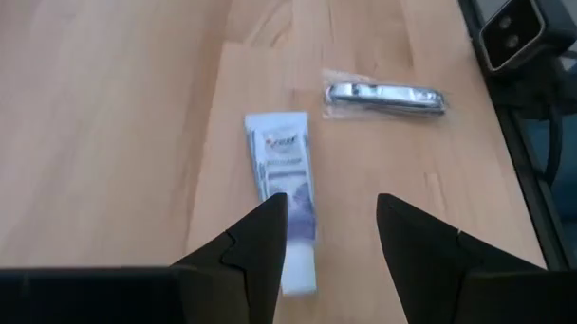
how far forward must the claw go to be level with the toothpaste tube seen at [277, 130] 7.6 cm
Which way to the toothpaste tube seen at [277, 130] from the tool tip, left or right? left
